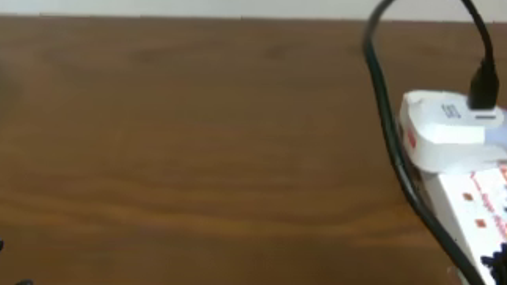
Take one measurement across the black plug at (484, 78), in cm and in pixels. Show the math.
True span ≈ 3.2 cm
Edges: (480, 109), (488, 60)
Span in the image = √((488 − 480)² + (109 − 60)²) = 50 px
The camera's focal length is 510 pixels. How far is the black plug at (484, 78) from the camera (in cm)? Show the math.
Depth = focal length × true span / span in the image = 510 × 3.2 / 50 = 32.6 cm
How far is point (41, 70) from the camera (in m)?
0.515
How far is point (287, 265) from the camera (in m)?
0.301
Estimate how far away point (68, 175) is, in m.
0.376
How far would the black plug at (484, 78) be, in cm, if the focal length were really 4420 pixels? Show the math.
Depth = focal length × true span / span in the image = 4420 × 3.2 / 50 = 282.9 cm
